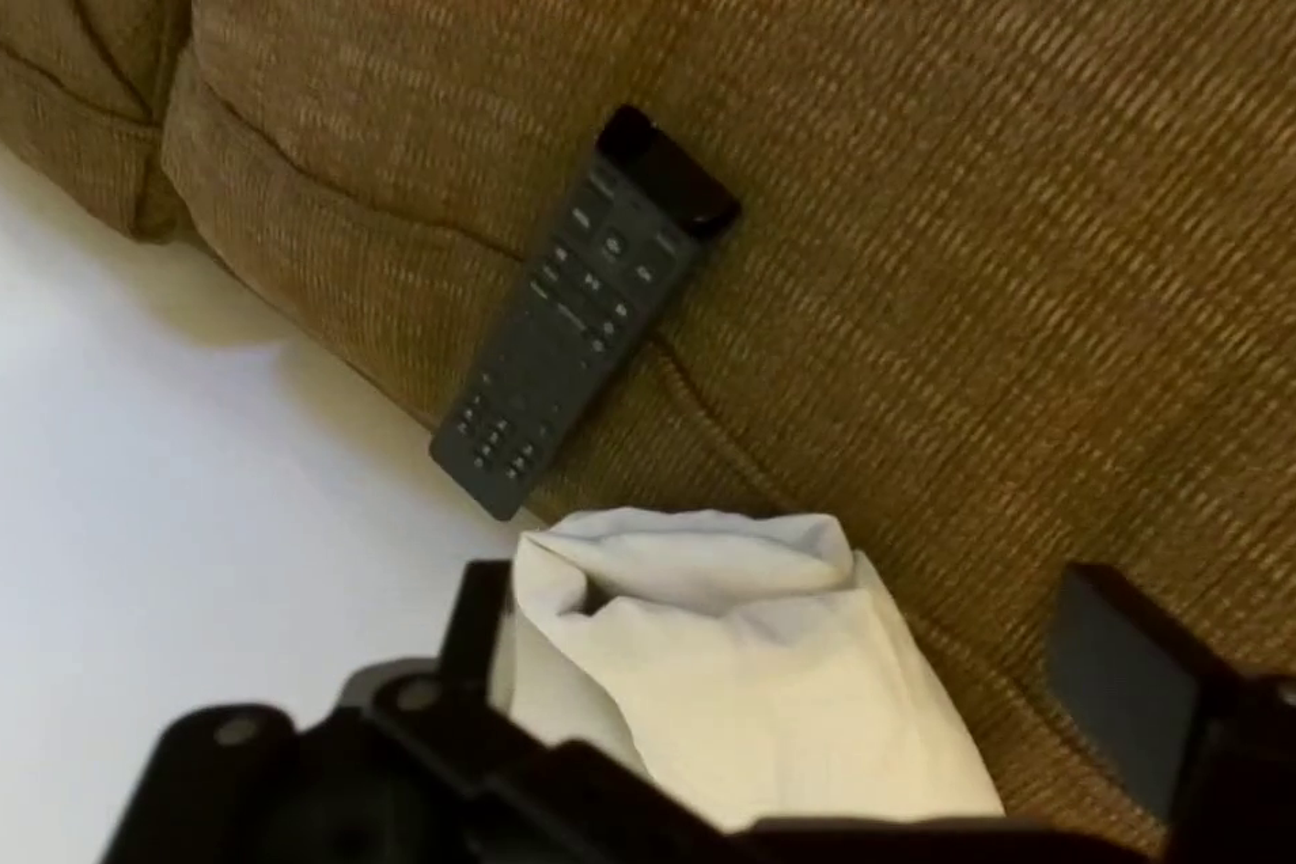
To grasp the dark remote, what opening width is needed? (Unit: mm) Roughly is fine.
44
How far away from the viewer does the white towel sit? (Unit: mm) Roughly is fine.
269
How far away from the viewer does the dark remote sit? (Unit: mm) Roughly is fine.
325
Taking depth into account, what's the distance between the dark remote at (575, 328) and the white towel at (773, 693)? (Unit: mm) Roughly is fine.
133
